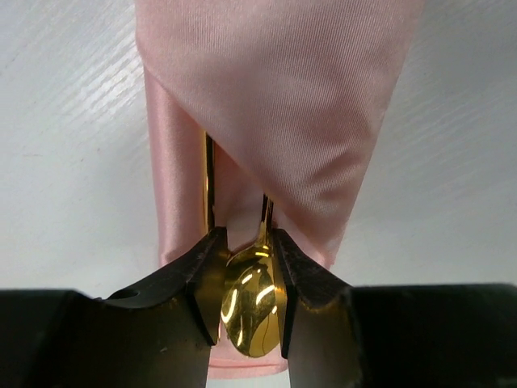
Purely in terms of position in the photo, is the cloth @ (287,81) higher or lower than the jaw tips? Higher.
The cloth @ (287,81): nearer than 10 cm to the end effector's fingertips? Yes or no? Yes.
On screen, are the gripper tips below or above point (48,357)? Above.
